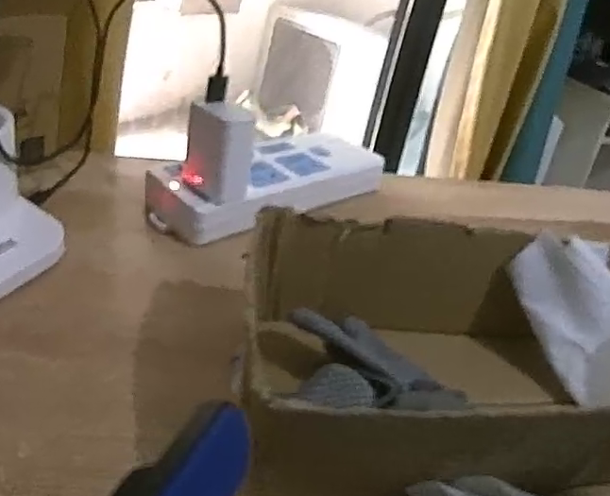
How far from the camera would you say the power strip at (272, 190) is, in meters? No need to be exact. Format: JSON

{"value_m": 0.40}

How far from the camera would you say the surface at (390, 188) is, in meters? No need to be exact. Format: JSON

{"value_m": 0.50}

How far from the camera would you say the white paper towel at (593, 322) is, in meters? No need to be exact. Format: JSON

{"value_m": 0.28}

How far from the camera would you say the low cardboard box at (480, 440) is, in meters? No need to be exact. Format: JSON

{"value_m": 0.19}

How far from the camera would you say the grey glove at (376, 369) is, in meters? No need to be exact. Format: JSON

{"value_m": 0.25}

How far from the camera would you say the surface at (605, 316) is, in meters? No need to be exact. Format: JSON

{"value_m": 0.28}

